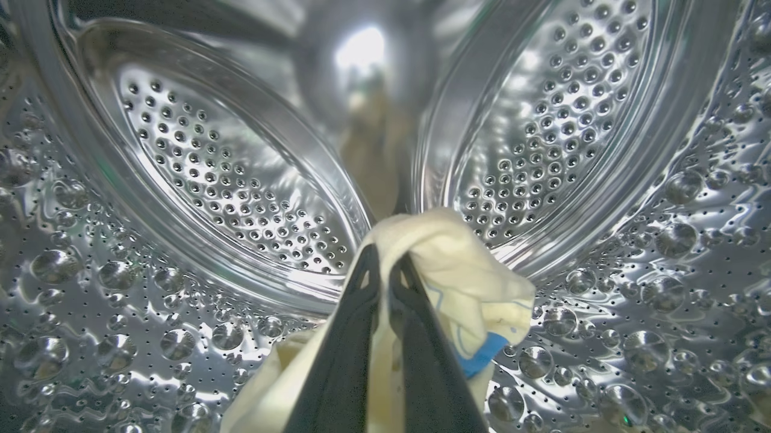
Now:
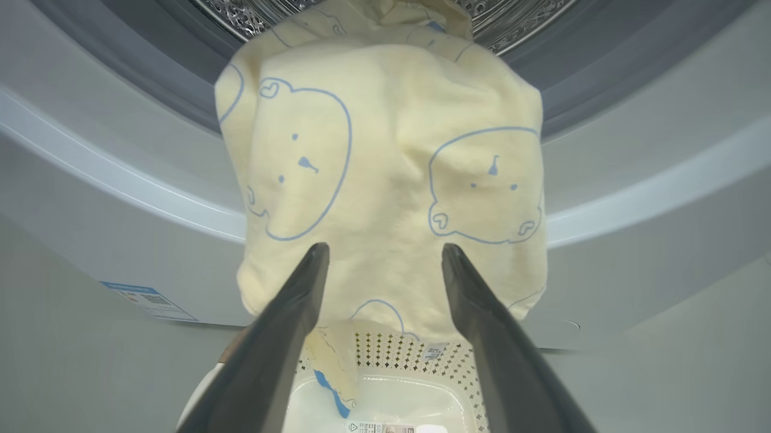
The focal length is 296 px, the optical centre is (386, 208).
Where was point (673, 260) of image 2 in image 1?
out of view
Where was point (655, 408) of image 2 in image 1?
out of view
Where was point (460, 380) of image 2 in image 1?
out of view
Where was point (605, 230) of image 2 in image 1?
out of view
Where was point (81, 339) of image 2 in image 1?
out of view
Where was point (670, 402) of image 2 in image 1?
out of view
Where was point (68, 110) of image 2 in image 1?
out of view
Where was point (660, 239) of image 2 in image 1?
out of view
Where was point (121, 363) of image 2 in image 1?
out of view
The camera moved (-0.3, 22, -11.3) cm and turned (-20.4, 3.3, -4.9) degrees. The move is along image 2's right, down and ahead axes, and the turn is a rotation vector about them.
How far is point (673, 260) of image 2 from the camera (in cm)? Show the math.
In image 1: out of view, so can't triangulate
Estimated depth ≈ 22.0 cm
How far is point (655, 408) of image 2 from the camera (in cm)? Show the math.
In image 1: out of view, so can't triangulate
Estimated depth ≈ 37.4 cm
